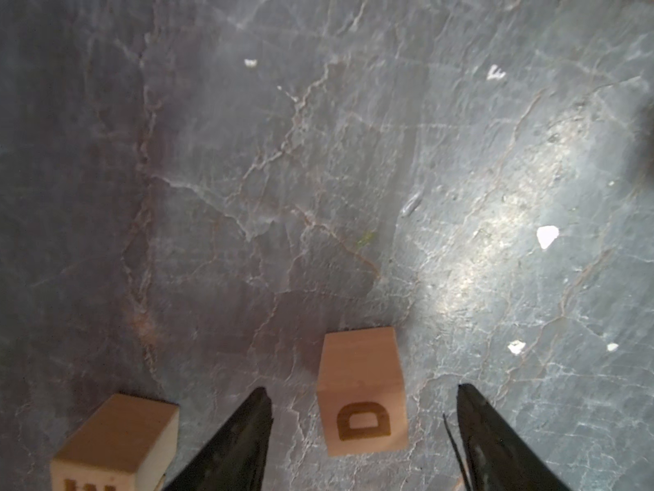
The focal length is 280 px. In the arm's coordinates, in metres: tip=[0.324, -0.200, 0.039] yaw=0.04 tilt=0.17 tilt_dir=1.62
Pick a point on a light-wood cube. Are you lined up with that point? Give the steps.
Light-wood cube: pixel (117, 454)
Going straight down, the gripper lands at: (364, 399)
Gap right in the picture ≈ -0.098 m
Gap up in the picture ≈ -0.030 m
Picture right, in the arm's axes = (cos(yaw), sin(yaw)) = (cos(0.04), sin(0.04)) = (0.999, 0.040)
Picture up, in the arm's axes = (-sin(yaw), cos(yaw)) = (-0.040, 0.999)
Move = gap right × picture right + gap up × picture up = -0.098 × (0.999, 0.040) + (-0.030) × (-0.040, 0.999) = (-0.097, -0.034) m
New position = tip + move = (0.324, -0.200) + (-0.097, -0.034) = (0.227, -0.234) m
Length of the move = √((-0.097)² + (-0.034)²) = 0.103 m
Lined up (within 0.02 m)? 0.103 ≥ 0.02, so no
